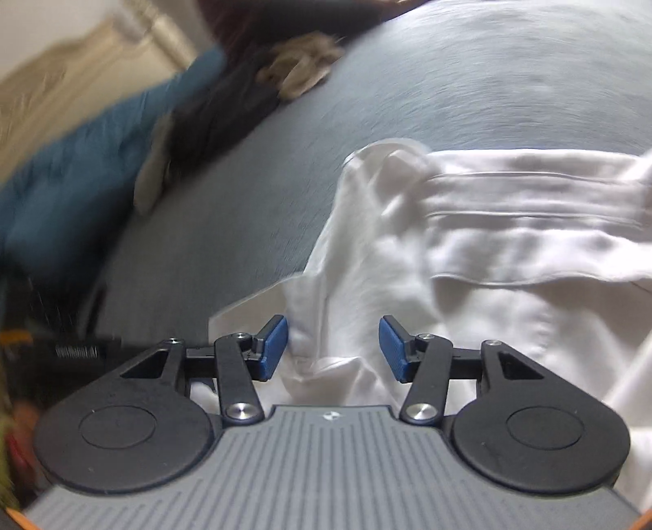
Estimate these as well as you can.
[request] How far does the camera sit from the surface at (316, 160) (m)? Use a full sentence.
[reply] Looking through the camera, the surface at (316, 160) is about 0.305 m away.
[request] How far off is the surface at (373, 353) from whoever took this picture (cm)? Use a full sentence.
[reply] The range from the camera to the surface at (373, 353) is 14.9 cm.
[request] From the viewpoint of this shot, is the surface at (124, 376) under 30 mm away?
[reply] nope
